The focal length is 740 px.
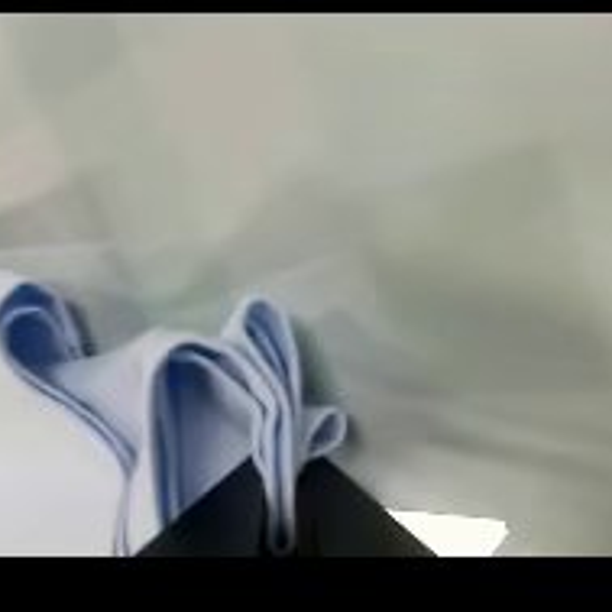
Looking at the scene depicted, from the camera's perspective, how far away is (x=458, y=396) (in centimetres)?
14.7

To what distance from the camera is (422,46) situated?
0.12 m

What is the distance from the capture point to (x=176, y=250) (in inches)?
7.15

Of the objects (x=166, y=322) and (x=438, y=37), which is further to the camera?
(x=166, y=322)

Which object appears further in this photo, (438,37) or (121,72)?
(121,72)

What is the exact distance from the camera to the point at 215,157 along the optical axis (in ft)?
0.53

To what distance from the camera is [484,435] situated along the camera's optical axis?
147 millimetres

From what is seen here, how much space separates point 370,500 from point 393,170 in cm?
7.1

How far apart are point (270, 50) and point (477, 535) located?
10.8 cm

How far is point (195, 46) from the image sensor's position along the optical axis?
151mm

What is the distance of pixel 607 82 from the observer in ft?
0.35

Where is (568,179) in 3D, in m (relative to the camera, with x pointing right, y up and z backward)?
(0.040, 0.019, -0.116)

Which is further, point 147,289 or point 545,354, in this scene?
point 147,289

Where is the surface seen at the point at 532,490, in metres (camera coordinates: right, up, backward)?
(0.044, -0.036, -0.145)

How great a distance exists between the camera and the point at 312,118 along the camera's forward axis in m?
0.14

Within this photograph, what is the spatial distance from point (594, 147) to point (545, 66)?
14mm

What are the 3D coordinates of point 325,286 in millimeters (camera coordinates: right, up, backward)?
(4, 4, -156)

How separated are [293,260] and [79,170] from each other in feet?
0.23

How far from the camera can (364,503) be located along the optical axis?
0.512 feet

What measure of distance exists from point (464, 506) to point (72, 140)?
0.13 metres

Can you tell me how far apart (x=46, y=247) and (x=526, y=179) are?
5.86 inches
